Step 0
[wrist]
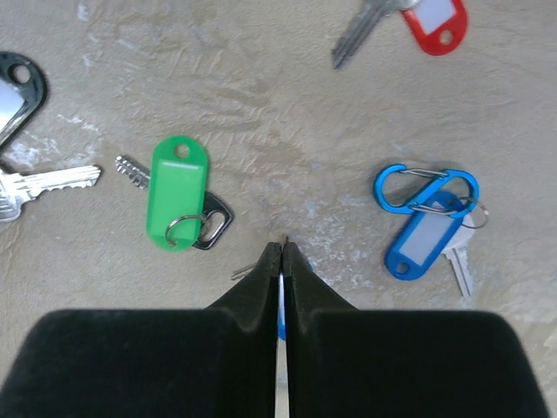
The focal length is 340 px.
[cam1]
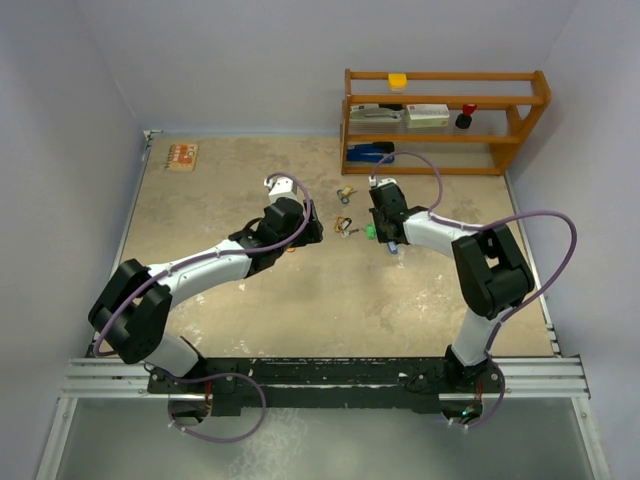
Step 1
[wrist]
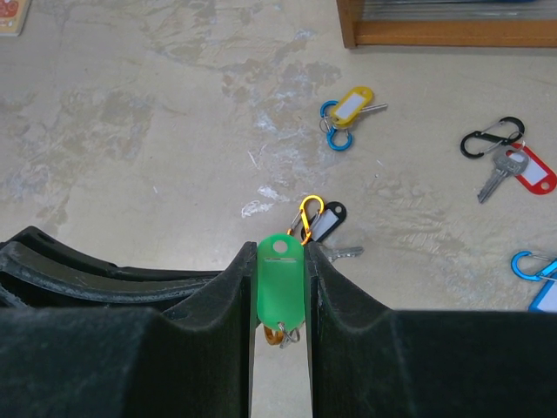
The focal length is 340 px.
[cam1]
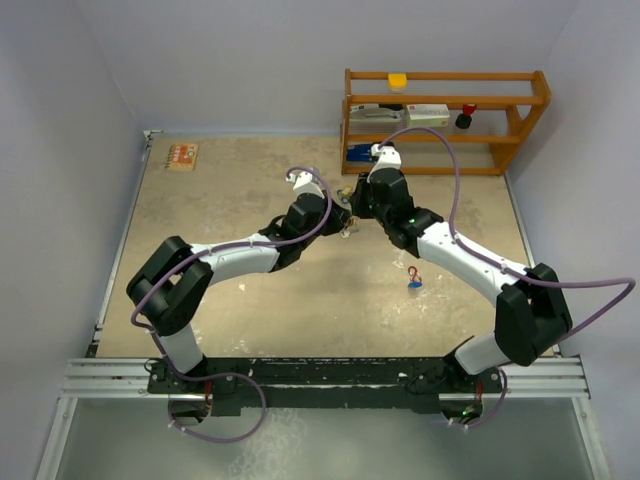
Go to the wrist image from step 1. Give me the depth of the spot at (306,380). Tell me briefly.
I'd estimate 298 millimetres.
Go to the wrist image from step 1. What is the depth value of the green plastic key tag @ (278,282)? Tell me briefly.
Maybe 152 millimetres.
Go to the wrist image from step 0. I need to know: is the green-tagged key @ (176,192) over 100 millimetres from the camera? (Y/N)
Y
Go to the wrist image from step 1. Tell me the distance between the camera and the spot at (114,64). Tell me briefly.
It's about 416 millimetres away.
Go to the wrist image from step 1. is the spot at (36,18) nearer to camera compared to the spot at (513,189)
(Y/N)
N
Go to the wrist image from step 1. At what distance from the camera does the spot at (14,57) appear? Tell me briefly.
It's 466 millimetres away.
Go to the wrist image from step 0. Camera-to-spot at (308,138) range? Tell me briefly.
I'd estimate 147 millimetres.
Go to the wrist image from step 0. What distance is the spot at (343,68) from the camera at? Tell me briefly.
About 141 millimetres from the camera.
